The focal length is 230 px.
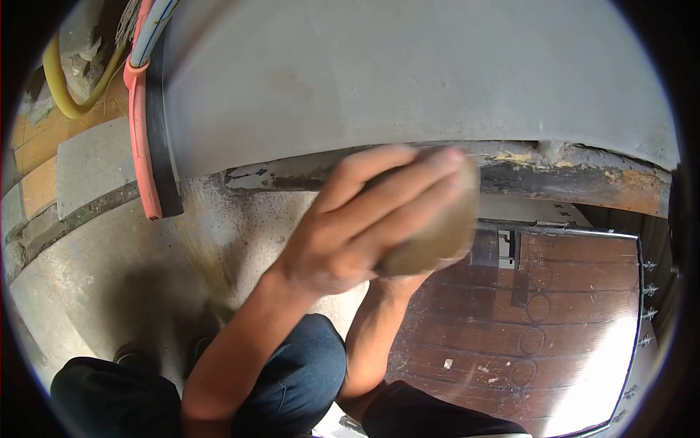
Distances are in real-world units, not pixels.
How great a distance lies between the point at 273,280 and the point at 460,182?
0.533ft

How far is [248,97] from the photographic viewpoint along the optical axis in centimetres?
13.9

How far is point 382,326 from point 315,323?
0.093 m

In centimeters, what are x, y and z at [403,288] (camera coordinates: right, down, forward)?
(5.2, 6.0, 18.6)

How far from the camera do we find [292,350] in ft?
0.748

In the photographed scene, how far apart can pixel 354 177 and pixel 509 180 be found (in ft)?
0.319

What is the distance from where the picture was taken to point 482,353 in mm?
513

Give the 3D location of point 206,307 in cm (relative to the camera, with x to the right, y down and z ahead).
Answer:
(-33.5, 21.2, 44.2)

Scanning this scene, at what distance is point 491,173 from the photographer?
11.5 centimetres

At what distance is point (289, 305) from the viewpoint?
0.176 meters

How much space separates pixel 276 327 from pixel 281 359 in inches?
3.56

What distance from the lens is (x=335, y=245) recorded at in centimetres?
13.0

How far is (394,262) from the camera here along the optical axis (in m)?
0.133

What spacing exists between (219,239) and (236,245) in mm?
31

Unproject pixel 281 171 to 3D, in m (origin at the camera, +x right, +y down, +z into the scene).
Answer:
(-0.061, -0.047, 0.208)

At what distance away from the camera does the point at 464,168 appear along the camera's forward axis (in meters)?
0.120

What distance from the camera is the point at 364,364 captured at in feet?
0.780
